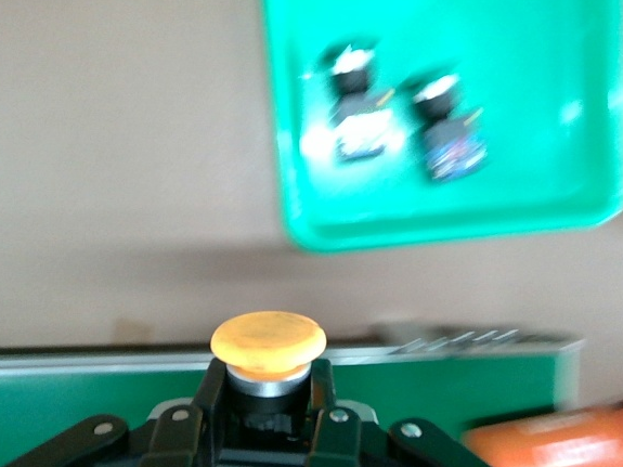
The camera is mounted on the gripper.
Can you measure point (x=606, y=208) to the yellow button at (x=268, y=340)? Reply in plain English. Answer: Roughly 293 millimeters in a straight line.
Can you tell me which is farther away, point (x=606, y=208) or the yellow button at (x=268, y=340)? Reply in plain English. Answer: Farther: point (x=606, y=208)
Which is more close to camera, point (x=561, y=109) or point (x=458, y=458)? Reply in plain English. Answer: Point (x=458, y=458) is closer to the camera.
How far back from the lens is point (x=285, y=397)? Reply in plain English. Answer: Close to 135 millimeters.
